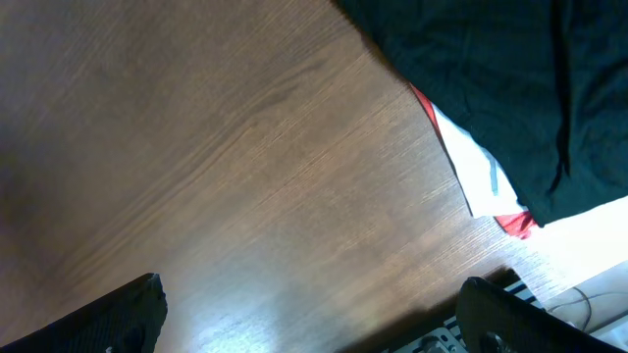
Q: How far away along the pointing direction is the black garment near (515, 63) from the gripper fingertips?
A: 9.2 inches
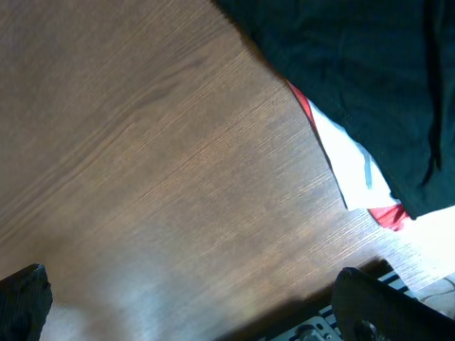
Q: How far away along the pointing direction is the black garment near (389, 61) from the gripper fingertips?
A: 9.3 inches
